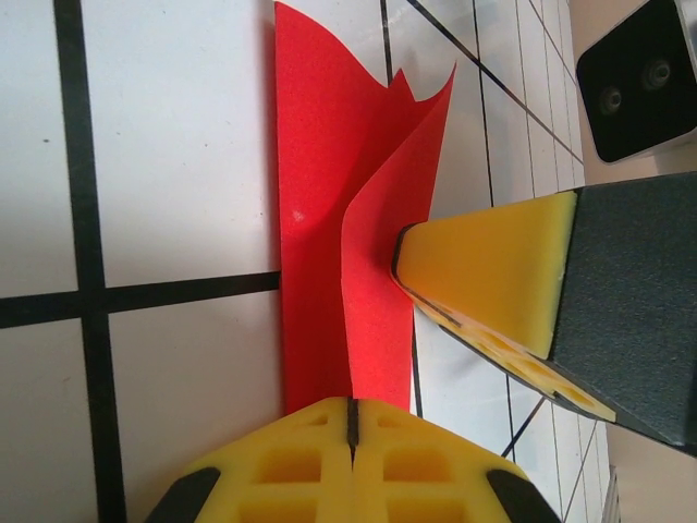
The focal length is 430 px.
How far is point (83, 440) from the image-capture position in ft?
0.204

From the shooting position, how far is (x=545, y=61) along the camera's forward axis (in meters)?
0.378

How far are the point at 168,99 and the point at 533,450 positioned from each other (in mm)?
271

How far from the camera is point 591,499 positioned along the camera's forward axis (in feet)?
1.374

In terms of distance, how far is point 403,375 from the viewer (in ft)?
0.428

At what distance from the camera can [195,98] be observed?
0.082 metres

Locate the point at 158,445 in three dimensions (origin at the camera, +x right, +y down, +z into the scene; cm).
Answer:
(-3.1, 3.0, 7.1)

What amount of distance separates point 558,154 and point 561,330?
36.6 centimetres

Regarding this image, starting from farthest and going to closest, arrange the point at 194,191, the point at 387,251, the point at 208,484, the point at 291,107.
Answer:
the point at 387,251, the point at 291,107, the point at 194,191, the point at 208,484

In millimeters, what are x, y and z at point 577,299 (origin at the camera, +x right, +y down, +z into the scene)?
(47, 7, 87)

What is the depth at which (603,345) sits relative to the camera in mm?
86

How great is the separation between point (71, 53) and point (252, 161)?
0.037 metres

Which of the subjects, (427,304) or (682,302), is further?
(427,304)

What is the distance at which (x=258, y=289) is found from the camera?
0.092 m

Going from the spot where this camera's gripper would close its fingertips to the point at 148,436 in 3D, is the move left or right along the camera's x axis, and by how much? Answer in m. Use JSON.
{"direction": "left", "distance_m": 0.034}

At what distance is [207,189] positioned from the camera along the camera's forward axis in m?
0.083

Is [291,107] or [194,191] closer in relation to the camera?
[194,191]

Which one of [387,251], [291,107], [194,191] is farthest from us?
[387,251]

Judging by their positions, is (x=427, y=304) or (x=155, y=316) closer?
(x=155, y=316)

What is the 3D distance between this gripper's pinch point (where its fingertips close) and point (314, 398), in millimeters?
12

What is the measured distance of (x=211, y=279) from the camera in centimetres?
8.2

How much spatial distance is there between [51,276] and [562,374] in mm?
93

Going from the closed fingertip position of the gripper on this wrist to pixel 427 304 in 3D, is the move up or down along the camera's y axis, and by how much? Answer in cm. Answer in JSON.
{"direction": "up", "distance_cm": 2.3}

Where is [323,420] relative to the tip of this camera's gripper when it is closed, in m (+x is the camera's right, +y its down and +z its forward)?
(-0.006, -0.005, -0.012)

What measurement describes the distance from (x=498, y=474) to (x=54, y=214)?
0.244 ft

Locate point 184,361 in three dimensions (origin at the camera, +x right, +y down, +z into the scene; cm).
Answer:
(-2.9, 1.7, 7.6)
